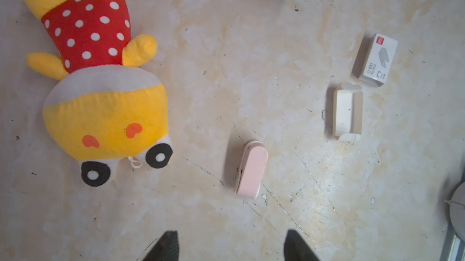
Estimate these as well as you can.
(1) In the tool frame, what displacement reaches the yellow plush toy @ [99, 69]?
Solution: 12.8 cm to the left, 3.9 cm up, 15.1 cm forward
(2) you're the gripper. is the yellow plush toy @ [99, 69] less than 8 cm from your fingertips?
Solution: No
